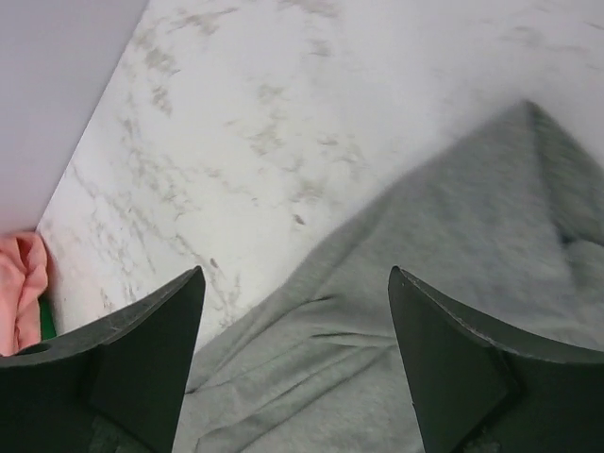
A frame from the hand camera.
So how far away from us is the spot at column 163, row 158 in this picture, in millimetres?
~448 mm
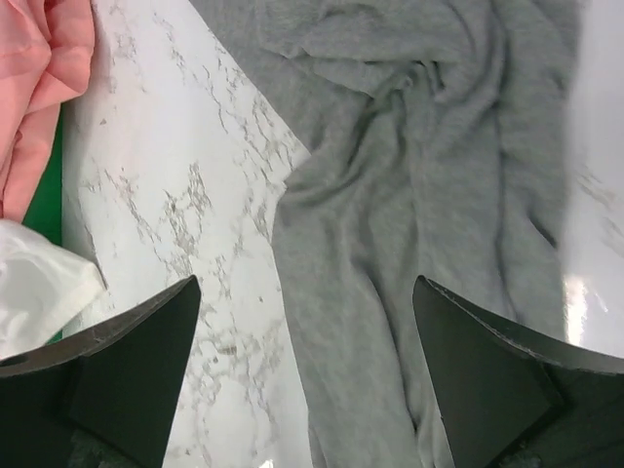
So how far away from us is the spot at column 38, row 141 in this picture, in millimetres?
~410 mm
